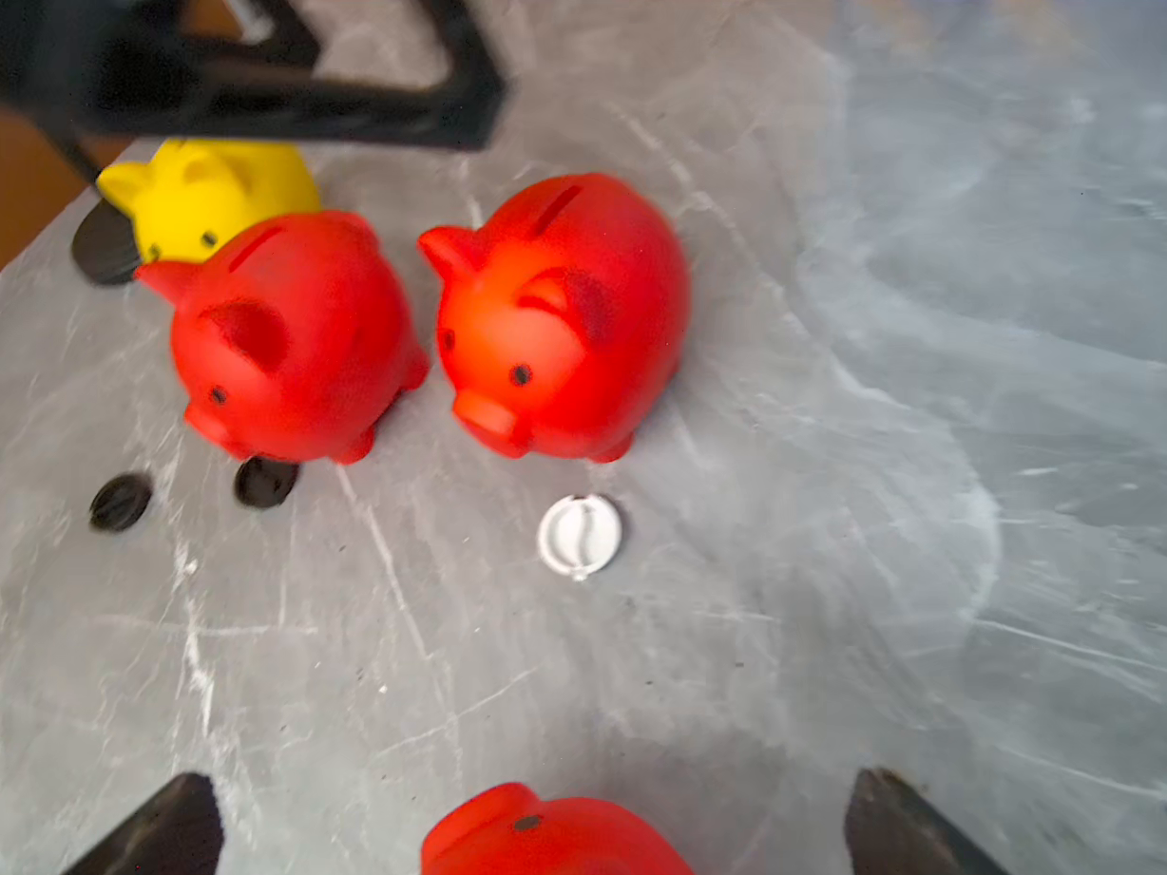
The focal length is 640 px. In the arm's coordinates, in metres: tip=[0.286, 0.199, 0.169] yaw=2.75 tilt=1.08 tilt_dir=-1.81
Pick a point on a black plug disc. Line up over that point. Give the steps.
Black plug disc: pixel (264, 489)
Where the gripper would land: (614, 843)
Error right in the image ≈ -0.196 m
Error up in the image ≈ 0.163 m
Image right, in the arm's axes = (cos(yaw), sin(yaw)) = (cos(2.75), sin(2.75)) = (-0.924, 0.382)
Image up, in the arm's axes = (-sin(yaw), cos(yaw)) = (-0.382, -0.924)
Move = error right × image right + error up × image up = -0.196 × (-0.924, 0.382) + 0.163 × (-0.382, -0.924) = (0.119, -0.225) m
Goal = tip + move = (0.286, 0.199) + (0.119, -0.225) = (0.405, -0.026) m
Length of the move = √(0.119² + (-0.225)²) = 0.255 m
Lined up already (within 0.02 m)? 0.255 ≥ 0.02, so no
